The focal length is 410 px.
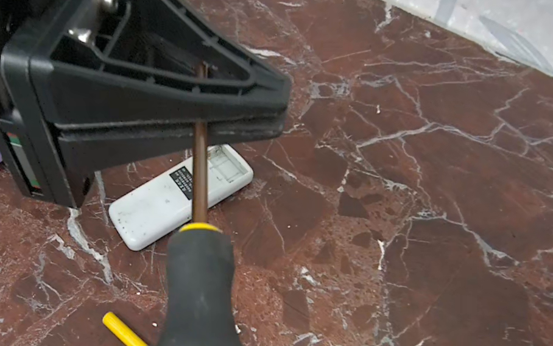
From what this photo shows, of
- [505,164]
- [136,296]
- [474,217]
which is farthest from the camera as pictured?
[505,164]

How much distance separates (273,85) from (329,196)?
9.95 inches

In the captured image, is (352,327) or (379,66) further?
(379,66)

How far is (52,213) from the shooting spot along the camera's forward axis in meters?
0.367

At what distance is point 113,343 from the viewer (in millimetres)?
290

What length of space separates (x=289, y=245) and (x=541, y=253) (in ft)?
0.629

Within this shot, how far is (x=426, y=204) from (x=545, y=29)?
267 mm

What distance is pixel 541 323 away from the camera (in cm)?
32.7

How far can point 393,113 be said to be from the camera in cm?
46.7

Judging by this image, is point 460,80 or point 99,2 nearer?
point 99,2

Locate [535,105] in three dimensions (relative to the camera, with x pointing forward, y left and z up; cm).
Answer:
(47.8, -24.5, 5.7)

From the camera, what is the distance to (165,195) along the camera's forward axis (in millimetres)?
364

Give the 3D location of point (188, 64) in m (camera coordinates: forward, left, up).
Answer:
(0.163, 0.035, 0.039)

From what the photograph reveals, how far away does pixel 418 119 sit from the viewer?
1.517ft

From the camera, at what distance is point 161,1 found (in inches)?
5.90

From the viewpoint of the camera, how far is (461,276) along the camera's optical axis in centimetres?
34.8

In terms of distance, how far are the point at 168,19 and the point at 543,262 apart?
338 mm
